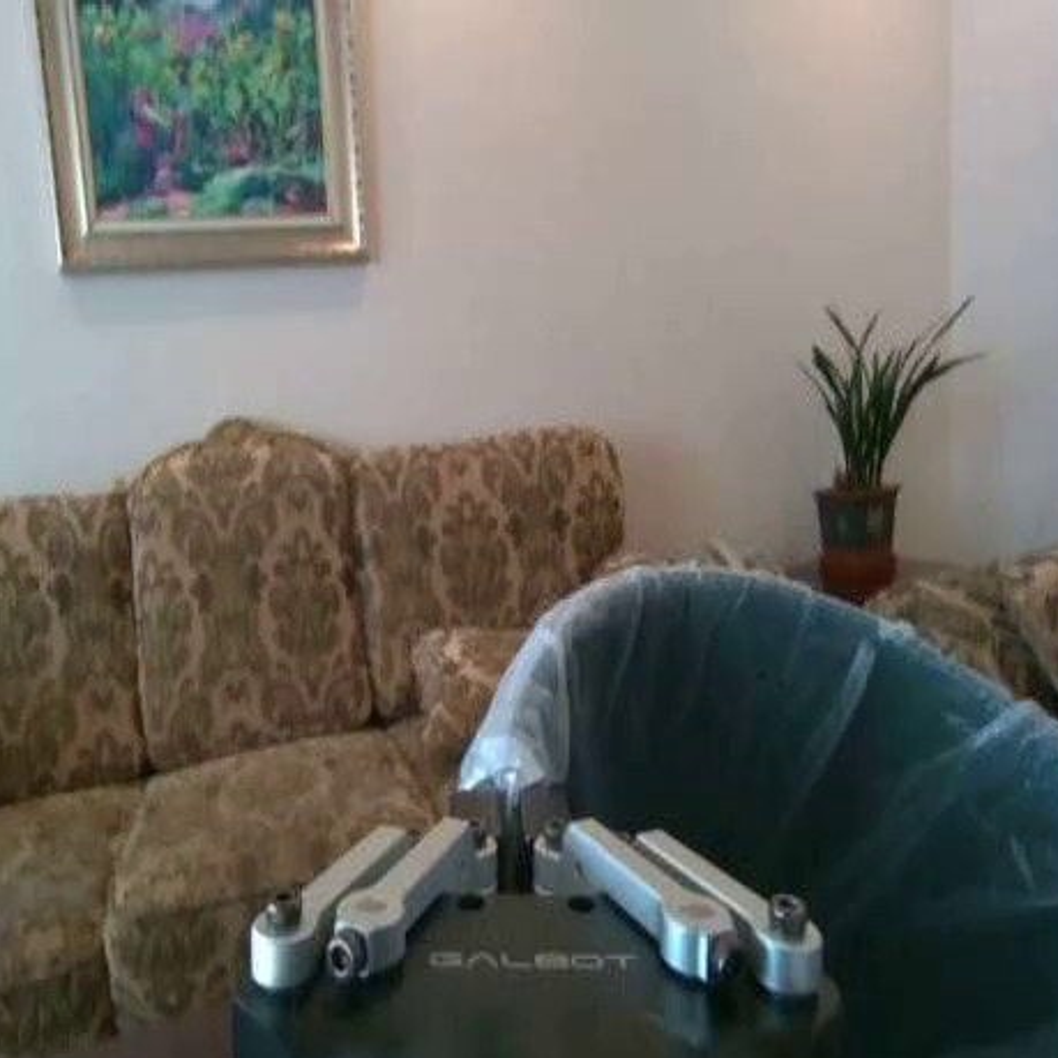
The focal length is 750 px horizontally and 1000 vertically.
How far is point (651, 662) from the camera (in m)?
0.30
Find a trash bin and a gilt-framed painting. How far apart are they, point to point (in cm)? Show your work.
Trash bin: pixel (1006, 904), depth: about 26.1 cm
Gilt-framed painting: pixel (201, 116), depth: about 199.2 cm
Gap in the image plane: about 133.4 cm
Depth gap = 199.2 - 26.1 = 173.1 cm
Straight-line distance = sqrt(gap in the image plane^2 + depth gap^2) = sqrt(133.4^2 + 173.1^2) = 218.5 cm
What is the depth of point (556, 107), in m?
2.32
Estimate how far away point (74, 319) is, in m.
1.95
